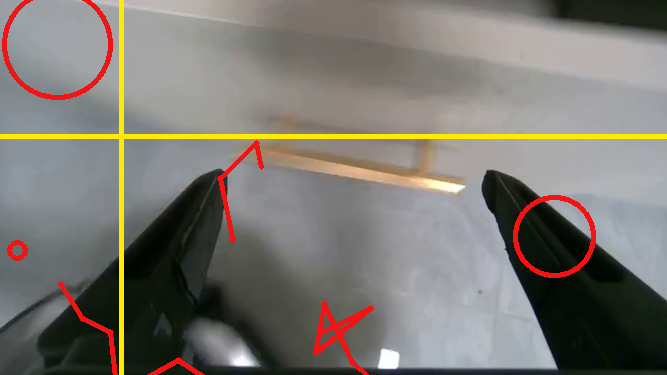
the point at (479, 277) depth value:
0.615 m
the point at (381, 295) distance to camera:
0.618 m
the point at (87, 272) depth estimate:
0.663 m
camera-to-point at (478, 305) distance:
0.610 m
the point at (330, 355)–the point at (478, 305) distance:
0.284 m
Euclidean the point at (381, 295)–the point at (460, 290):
0.142 m
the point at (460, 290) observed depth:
0.614 m
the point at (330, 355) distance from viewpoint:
0.623 m
